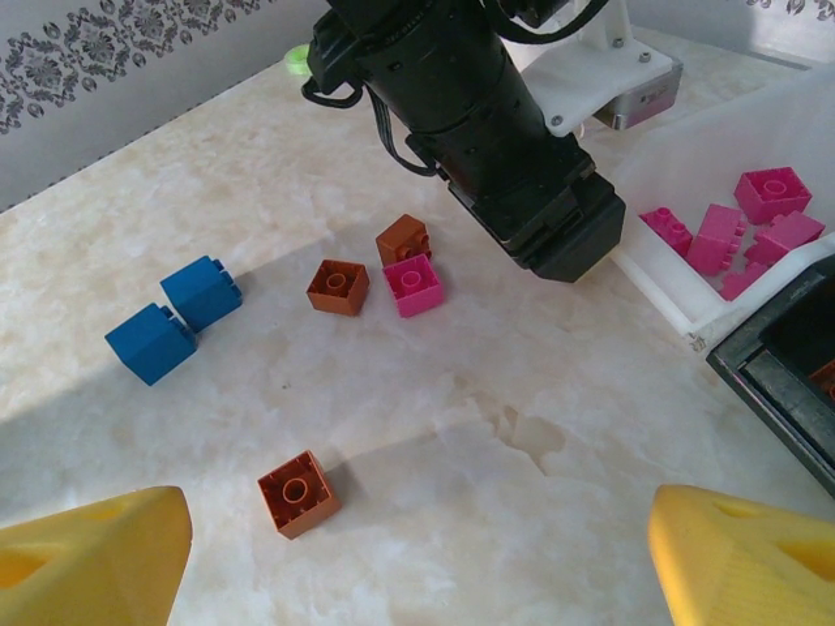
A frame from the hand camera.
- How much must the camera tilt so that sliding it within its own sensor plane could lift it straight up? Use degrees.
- Approximately 52°
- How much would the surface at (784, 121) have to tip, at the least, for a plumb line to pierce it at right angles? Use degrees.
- Approximately 85°
